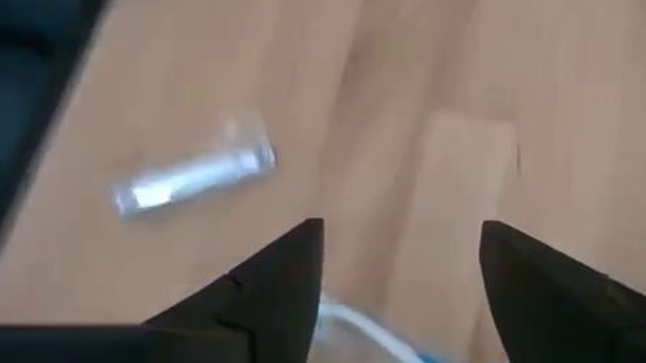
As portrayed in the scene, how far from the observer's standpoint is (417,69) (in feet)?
0.767

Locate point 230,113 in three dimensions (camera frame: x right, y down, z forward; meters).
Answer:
(-0.049, -0.036, 0.246)

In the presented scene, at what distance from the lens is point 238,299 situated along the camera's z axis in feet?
0.225

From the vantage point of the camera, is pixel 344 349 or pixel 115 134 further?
pixel 115 134

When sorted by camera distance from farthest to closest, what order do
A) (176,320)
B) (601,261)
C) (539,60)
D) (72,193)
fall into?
(72,193), (539,60), (601,261), (176,320)

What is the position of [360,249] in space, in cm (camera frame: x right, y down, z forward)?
(1.8, 3.2, 21.8)

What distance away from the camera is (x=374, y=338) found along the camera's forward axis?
8.03 inches

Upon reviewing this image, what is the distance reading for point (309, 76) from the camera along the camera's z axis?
243 mm

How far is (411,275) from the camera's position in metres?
0.211

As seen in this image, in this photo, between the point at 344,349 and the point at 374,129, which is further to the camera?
the point at 374,129

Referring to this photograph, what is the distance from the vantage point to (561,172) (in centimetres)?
20.9

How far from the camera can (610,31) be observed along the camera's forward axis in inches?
8.66

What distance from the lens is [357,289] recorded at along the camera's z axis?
21.4cm

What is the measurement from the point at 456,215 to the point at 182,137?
147 millimetres

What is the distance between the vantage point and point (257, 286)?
72mm

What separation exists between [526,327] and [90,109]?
9.96 inches

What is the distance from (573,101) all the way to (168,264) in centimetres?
21.8

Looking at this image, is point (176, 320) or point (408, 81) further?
point (408, 81)

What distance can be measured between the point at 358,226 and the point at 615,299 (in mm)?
159

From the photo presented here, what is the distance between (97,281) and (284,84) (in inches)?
5.34

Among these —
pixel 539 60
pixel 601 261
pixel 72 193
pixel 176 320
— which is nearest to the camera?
pixel 176 320

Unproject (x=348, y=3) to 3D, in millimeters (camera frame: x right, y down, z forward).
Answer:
(15, -100, 249)

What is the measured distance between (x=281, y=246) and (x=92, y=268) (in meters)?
0.185
